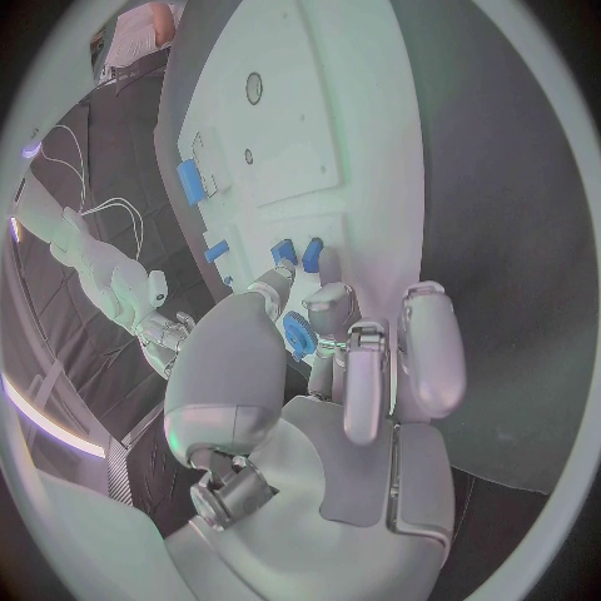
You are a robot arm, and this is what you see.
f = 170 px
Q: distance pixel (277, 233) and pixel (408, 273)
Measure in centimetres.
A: 12.4 centimetres
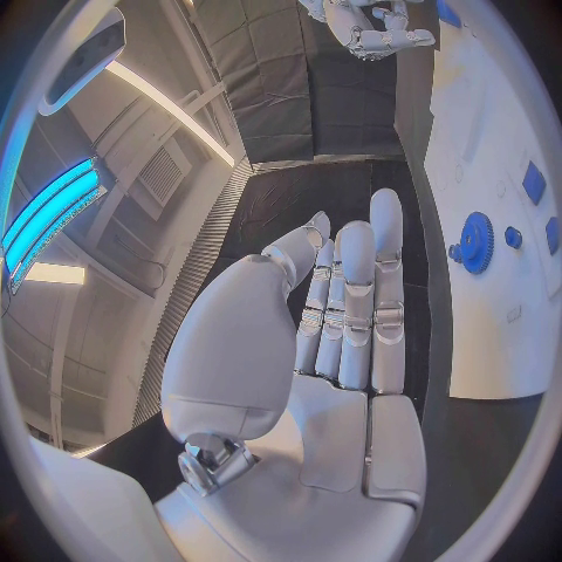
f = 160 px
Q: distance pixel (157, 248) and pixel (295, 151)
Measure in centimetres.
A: 169.8 centimetres
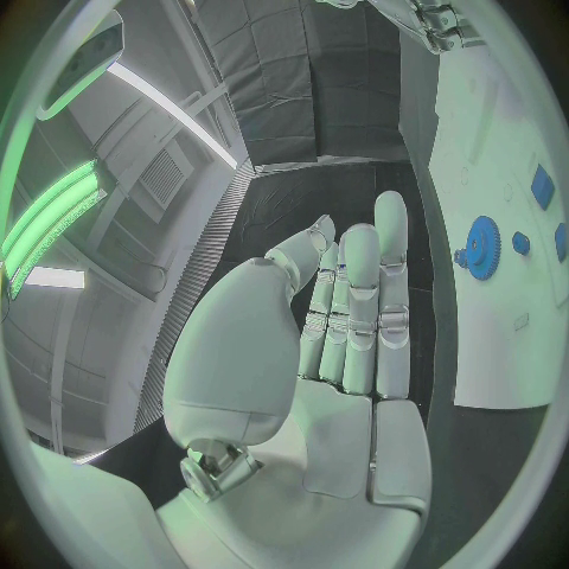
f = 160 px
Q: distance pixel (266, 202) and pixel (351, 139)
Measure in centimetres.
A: 75.7 centimetres
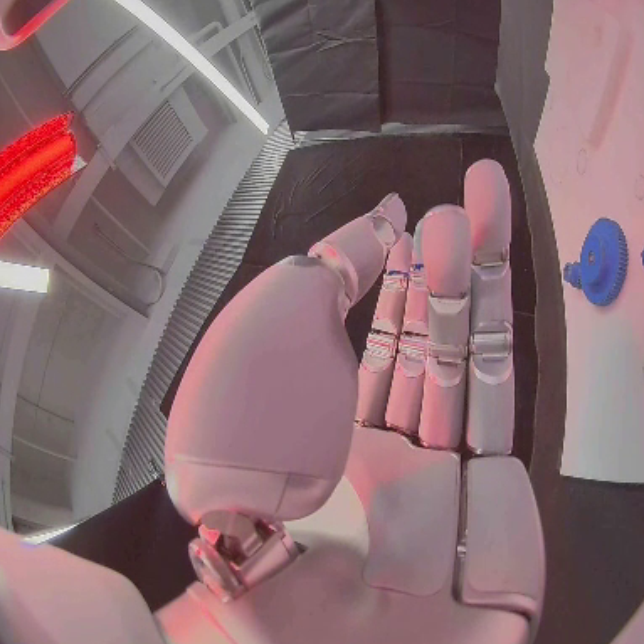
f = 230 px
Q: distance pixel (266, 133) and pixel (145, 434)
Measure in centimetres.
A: 199.5 centimetres
